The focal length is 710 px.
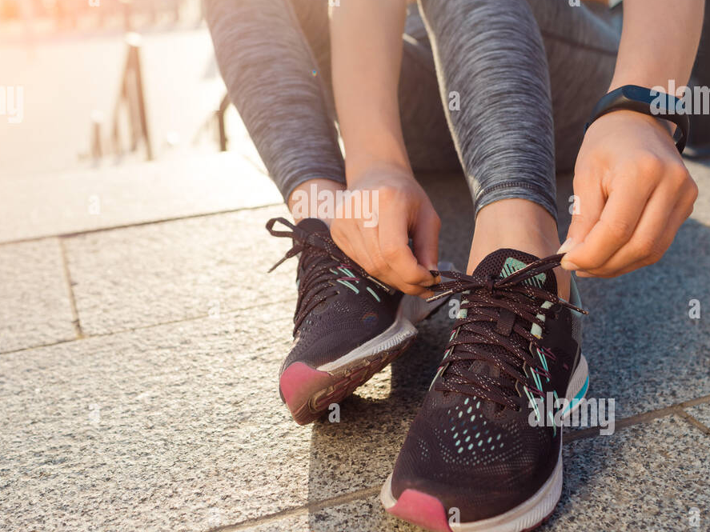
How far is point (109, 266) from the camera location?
59.1 inches

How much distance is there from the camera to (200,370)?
3.53 ft

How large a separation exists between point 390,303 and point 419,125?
0.66 m

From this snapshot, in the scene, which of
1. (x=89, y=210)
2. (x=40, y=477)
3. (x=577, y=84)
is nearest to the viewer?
(x=40, y=477)

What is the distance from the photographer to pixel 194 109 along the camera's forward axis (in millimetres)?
11857

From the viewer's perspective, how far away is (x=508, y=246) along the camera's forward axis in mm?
822

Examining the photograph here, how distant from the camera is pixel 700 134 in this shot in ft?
6.67

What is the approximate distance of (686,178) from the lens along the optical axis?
2.28 feet

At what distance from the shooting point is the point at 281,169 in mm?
1035

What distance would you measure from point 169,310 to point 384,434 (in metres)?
0.55

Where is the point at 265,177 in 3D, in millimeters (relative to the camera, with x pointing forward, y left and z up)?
(2080, 263, 261)

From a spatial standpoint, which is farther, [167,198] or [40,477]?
[167,198]

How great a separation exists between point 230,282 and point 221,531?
69cm

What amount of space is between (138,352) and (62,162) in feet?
36.4

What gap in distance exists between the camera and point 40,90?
1355 centimetres

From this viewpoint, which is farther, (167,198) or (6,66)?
(6,66)

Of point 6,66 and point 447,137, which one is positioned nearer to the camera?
point 447,137

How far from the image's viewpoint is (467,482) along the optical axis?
70 centimetres

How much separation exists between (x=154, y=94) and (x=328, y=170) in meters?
12.5

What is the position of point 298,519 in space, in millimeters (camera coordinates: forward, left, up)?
(758, 59, -266)

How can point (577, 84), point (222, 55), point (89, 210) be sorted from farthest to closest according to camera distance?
point (89, 210)
point (577, 84)
point (222, 55)

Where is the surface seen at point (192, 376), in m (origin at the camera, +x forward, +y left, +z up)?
(1.06, 0.24, -0.16)

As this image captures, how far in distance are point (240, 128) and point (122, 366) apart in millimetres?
8270
